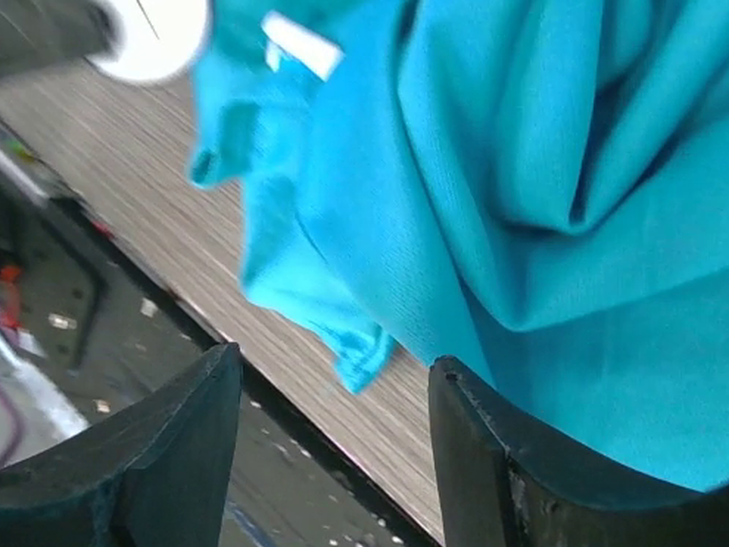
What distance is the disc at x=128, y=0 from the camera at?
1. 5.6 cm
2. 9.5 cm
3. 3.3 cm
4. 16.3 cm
4
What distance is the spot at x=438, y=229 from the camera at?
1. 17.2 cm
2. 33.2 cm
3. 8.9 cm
1
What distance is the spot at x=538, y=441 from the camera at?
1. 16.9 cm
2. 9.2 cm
2
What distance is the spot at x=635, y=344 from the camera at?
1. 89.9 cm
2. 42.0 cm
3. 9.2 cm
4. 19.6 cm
4
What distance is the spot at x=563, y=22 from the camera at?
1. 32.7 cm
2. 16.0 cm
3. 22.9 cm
2
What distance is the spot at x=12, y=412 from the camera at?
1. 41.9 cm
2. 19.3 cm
1
